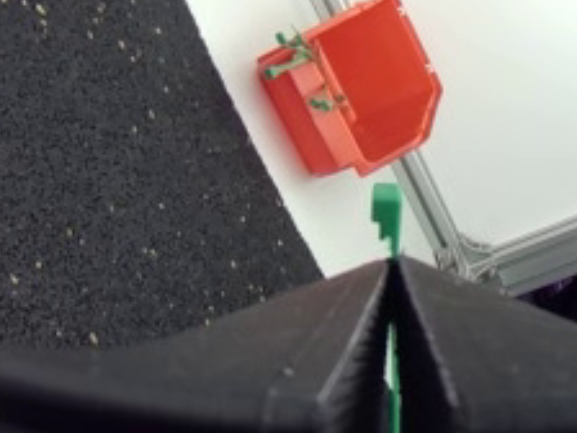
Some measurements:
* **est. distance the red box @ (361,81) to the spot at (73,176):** 48.1 cm
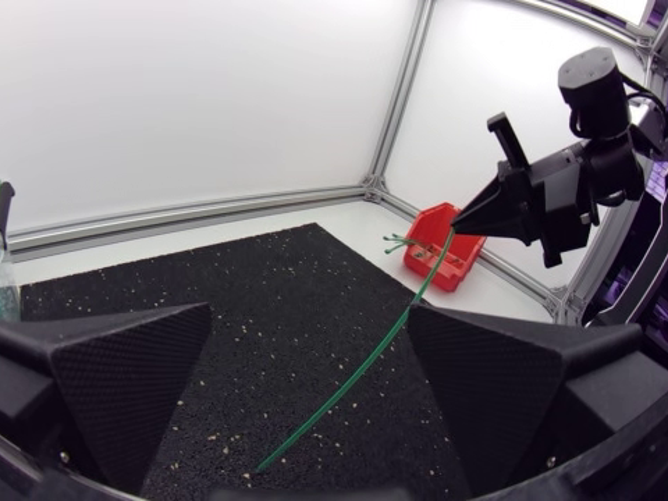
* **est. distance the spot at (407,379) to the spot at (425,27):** 93.3 cm
